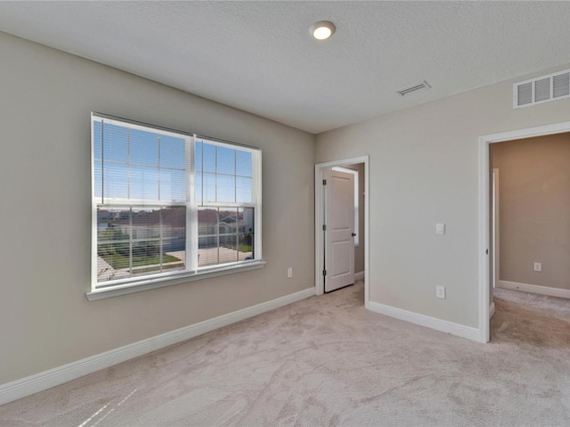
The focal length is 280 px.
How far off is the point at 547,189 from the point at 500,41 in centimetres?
332

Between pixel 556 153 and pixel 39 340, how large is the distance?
6418 millimetres

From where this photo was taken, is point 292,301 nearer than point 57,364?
No

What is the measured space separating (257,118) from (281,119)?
34cm

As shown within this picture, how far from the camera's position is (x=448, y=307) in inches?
118

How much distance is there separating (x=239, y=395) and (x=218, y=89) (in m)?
2.71

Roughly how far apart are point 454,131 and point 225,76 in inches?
95.1

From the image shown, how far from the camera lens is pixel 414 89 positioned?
9.18ft

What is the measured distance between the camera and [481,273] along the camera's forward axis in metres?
2.75

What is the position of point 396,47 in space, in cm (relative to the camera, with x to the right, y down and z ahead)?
(85, -126, 210)

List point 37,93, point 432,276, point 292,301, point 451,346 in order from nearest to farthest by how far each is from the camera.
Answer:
point 37,93, point 451,346, point 432,276, point 292,301

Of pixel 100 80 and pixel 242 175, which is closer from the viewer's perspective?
pixel 100 80

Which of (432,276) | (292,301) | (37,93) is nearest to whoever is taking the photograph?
(37,93)

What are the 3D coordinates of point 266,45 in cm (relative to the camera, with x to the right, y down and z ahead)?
(-14, -126, 210)

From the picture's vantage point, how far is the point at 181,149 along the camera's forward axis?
288cm

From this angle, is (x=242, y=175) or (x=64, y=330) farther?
(x=242, y=175)

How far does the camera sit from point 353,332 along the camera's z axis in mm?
3004

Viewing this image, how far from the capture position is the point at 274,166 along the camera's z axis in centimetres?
380

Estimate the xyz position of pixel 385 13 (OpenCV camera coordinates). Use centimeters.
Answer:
(64, -127, 175)

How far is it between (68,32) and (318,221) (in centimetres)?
343

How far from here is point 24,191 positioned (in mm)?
2076

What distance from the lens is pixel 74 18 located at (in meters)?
1.86

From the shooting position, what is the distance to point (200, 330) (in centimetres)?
300
